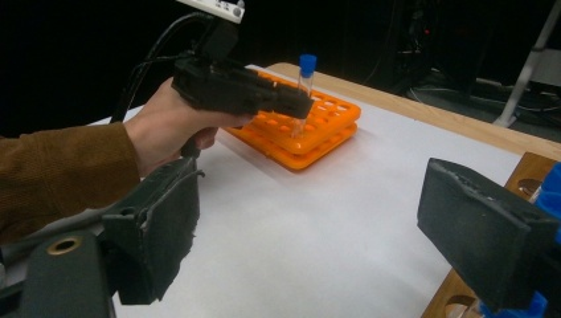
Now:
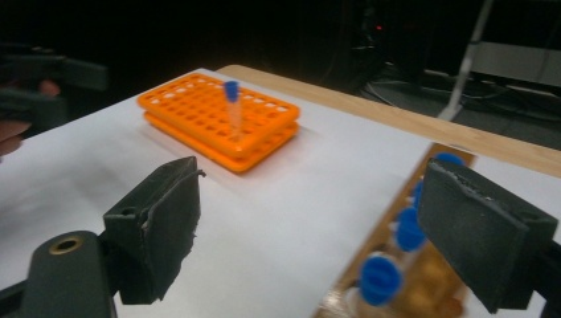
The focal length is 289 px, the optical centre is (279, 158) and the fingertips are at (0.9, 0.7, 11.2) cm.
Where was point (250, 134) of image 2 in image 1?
[311, 131]
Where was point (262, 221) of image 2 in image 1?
[323, 222]
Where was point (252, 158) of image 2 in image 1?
[311, 156]
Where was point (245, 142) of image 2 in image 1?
[306, 139]
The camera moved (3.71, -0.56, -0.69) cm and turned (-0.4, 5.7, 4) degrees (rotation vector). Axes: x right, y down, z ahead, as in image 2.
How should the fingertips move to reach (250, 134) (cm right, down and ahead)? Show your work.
In image 1: (311, 131)
Lens distortion: small
Without the rotation = (311, 131) rotated by (0.4, -5.7, -4) degrees = (280, 128)
Shift in x = 280 - 250 = 30 px
Pixels from centre = 280 - 279 = 1 px
Depth = (focal length * move right - pixels from centre * move ahead) / shift = (289 * 3.71 - 1 * (-0.69)) / 30 = (1072.19 - (-0.69)) / 30 = 1072.88 / 30 = 35.8 cm
Right of the camera = (x - centre x) * depth / focal length = (250 - 279) * 35.8 / 289 = -3.6 cm
Down from the camera = (y - centre y) * depth / focal length = (134 - 158) * 35.8 / 289 = -3.0 cm
From the fingertips = (right, down, depth) - fingertips = (-3.6, -3.0, 35.8) - (0.9, 0.7, 11.2) = (-4.5, -3.7, 24.6) cm
Would closing now pinch that exact spot? no
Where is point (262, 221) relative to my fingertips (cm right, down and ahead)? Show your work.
In image 1: (323, 222)
Lens distortion: small
Without the rotation = (323, 222) rotated by (0.4, -5.7, -4) degrees = (298, 217)
Shift in x = 298 - 262 = 36 px
Pixels from centre = 298 - 279 = 19 px
Depth = (focal length * move right - pixels from centre * move ahead) / shift = (289 * 3.71 - 19 * (-0.69)) / 36 = (1072.19 - (-13.11)) / 36 = 1085.3 / 36 = 30.1 cm
Right of the camera = (x - centre x) * depth / focal length = (262 - 279) * 30.1 / 289 = -1.8 cm
Down from the camera = (y - centre y) * depth / focal length = (221 - 158) * 30.1 / 289 = 6.6 cm
From the fingertips = (right, down, depth) - fingertips = (-1.8, 6.6, 30.1) - (0.9, 0.7, 11.2) = (-2.7, 5.9, 18.9) cm
Would closing now pinch that exact spot? no
